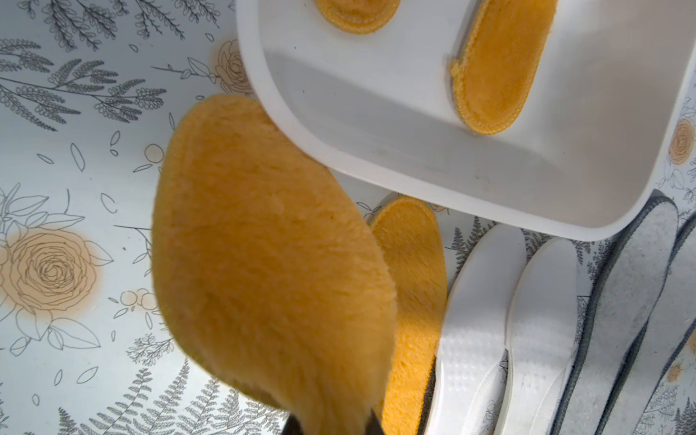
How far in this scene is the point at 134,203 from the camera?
6.52 inches

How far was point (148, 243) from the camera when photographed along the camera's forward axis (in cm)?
16.9

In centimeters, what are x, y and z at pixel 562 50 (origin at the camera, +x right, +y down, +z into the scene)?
(15.6, -11.4, 25.3)

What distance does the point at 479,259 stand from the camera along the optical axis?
25.1 centimetres

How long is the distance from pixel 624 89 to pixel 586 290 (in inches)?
6.54

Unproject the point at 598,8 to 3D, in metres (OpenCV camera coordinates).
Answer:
(0.177, -0.138, 0.249)

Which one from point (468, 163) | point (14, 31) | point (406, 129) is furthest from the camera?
point (468, 163)

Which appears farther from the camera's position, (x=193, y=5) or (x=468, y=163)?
(x=468, y=163)

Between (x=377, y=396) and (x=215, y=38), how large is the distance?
0.18m

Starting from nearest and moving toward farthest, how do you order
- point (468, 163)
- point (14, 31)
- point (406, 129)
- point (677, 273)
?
point (14, 31)
point (406, 129)
point (468, 163)
point (677, 273)

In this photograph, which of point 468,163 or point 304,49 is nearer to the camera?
point 304,49

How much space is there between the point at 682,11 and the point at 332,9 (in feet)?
0.68

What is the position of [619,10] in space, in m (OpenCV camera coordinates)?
(0.184, -0.131, 0.240)

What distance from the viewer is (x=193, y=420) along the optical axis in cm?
18.8

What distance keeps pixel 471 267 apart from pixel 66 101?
0.27 metres

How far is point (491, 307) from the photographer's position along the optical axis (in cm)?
26.1

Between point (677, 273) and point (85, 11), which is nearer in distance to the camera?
point (85, 11)

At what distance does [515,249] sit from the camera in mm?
264

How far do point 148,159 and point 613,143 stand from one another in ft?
0.93

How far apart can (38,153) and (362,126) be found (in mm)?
172

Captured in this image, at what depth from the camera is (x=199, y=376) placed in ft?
0.61

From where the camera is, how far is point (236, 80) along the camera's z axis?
0.18m

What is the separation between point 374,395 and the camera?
8.6 centimetres
